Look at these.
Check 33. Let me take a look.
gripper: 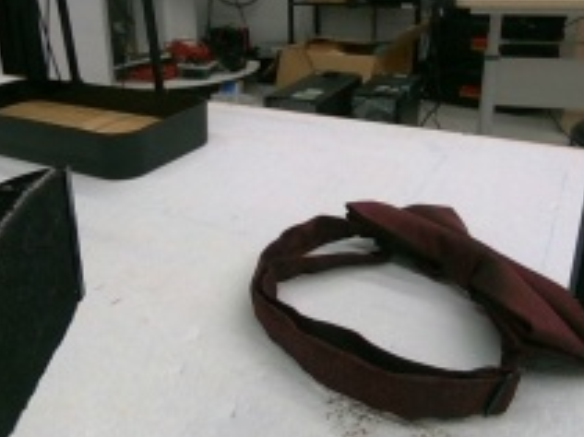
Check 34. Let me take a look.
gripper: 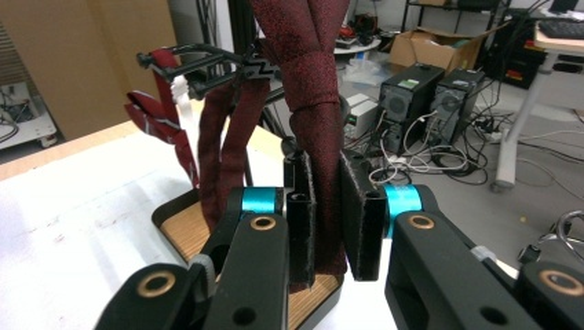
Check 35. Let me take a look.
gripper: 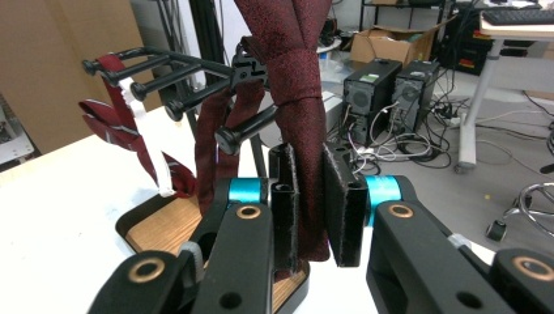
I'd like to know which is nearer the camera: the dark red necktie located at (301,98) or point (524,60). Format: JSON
{"value": "dark red necktie located at (301,98)"}
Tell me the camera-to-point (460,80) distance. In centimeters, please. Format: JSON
{"value_cm": 222.8}
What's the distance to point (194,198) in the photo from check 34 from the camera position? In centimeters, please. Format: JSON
{"value_cm": 35.3}
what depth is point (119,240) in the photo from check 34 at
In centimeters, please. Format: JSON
{"value_cm": 32.8}
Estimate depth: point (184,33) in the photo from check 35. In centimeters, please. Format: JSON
{"value_cm": 129.9}
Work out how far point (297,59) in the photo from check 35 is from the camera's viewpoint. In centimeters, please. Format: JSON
{"value_cm": 8.0}
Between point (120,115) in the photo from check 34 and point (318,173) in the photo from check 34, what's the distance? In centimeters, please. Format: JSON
{"value_cm": 200.8}
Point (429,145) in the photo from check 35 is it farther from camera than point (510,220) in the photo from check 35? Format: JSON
{"value": true}
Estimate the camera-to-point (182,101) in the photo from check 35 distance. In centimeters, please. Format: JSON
{"value_cm": 15.6}
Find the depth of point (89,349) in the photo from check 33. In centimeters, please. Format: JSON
{"value_cm": 21.5}
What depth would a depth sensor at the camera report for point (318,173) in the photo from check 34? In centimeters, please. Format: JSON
{"value_cm": 9.4}
